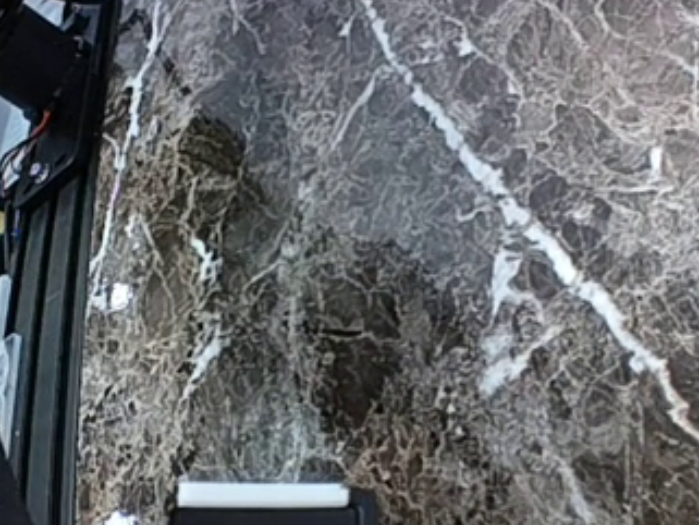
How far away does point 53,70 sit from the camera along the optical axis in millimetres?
453

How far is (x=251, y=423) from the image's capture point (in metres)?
0.252

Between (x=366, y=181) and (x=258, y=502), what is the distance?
198mm

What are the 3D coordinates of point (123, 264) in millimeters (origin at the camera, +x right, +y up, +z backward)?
(-109, -2, -348)

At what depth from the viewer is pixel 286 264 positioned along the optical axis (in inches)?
10.88

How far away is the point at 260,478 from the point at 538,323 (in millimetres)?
104

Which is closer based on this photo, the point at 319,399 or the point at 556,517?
the point at 556,517

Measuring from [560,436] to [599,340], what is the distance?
0.027 metres

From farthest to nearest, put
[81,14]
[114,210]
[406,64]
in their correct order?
[81,14], [114,210], [406,64]

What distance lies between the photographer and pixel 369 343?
23.7cm

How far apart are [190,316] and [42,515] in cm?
11.7

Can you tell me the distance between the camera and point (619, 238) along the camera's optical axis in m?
0.197

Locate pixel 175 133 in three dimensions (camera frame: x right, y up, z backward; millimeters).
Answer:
(-89, 66, -370)

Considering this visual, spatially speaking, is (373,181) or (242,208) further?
(242,208)

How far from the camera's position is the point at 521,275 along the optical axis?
8.38 inches

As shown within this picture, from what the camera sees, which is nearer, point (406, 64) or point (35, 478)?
point (406, 64)

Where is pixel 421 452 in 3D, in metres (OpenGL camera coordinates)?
(0.021, -0.054, -0.207)

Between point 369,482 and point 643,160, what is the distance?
0.122 m

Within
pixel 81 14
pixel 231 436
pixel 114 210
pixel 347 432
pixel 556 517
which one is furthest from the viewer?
pixel 81 14

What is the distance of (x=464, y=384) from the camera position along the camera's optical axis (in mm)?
209

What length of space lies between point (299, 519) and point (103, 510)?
9.21 inches

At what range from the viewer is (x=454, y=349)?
0.216 meters

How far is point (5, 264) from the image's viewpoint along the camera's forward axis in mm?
437
